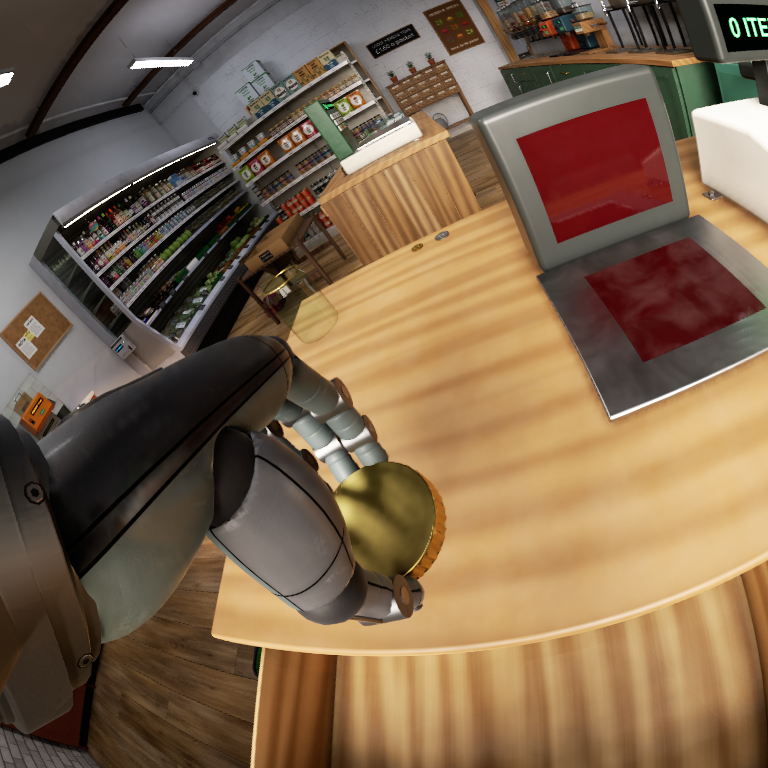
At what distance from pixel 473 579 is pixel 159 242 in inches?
180.18

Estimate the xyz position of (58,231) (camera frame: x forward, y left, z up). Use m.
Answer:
(2.277, 3.028, 1.418)

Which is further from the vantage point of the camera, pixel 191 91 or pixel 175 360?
pixel 191 91

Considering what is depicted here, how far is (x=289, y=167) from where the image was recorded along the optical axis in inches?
153.38

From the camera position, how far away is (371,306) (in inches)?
22.65

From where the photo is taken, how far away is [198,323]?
3.562 meters

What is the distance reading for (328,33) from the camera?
151.96 inches

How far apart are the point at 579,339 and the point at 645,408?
3.81 inches

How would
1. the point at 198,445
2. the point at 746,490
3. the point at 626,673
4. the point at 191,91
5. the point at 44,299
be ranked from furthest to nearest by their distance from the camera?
1. the point at 191,91
2. the point at 44,299
3. the point at 626,673
4. the point at 746,490
5. the point at 198,445

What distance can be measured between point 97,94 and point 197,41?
189.6cm

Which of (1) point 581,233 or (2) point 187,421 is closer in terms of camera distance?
(2) point 187,421

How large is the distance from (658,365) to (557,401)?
0.314ft

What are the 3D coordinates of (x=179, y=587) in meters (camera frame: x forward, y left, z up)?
(1.711, 1.202, -1.196)

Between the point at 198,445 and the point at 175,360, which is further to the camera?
the point at 175,360

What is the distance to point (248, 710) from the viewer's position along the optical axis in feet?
3.358

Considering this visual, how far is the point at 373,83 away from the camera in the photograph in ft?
13.943

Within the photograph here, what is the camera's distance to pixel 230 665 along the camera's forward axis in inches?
47.86

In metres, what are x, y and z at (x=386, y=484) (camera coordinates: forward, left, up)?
(0.198, -0.001, -0.055)

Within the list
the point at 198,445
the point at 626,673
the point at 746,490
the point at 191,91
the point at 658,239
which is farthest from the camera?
the point at 191,91

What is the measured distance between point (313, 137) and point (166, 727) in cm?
506.6

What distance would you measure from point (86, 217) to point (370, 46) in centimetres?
473.0

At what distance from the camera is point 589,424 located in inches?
10.38

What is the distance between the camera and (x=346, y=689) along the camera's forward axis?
0.375m
